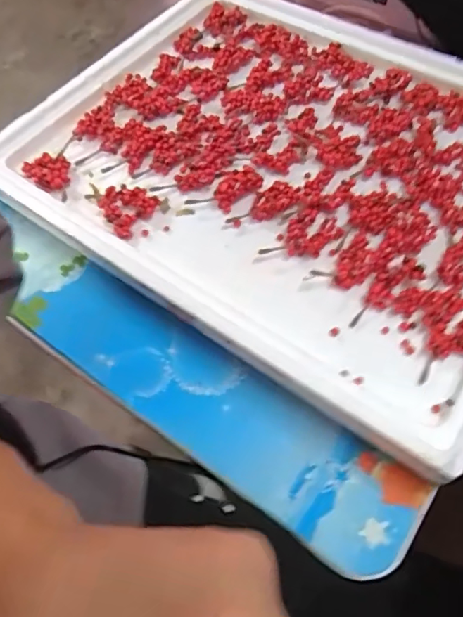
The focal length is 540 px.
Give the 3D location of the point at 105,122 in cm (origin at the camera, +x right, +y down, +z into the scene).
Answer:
(-15.2, -22.7, 65.3)

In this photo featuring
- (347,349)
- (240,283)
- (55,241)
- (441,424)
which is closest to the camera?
(441,424)

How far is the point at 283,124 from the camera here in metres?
0.618

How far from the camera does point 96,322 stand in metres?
0.570

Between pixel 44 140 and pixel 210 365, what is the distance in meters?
0.345

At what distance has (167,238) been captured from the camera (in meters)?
0.574

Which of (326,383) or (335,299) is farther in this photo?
(335,299)

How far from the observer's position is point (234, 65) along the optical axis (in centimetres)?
69.1

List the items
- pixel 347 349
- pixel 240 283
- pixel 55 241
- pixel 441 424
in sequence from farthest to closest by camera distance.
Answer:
pixel 55 241, pixel 240 283, pixel 347 349, pixel 441 424

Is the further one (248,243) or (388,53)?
(388,53)

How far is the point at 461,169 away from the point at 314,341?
270 mm

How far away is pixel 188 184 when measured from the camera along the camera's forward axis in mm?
597

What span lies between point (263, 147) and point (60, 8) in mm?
1551

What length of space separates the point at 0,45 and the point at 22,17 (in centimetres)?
13.9

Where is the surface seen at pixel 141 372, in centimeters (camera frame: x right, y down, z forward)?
(-8.4, 5.8, 53.5)

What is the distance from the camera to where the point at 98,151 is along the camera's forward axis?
64.8 cm

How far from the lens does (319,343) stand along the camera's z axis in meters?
0.481

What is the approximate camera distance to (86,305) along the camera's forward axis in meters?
0.582

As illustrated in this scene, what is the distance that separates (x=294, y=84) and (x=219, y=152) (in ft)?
0.478

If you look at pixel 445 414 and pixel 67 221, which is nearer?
pixel 445 414

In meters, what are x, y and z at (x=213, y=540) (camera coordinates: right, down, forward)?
(-0.005, 0.076, 0.189)

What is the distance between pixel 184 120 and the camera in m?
0.648

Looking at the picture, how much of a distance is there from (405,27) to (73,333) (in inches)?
26.17
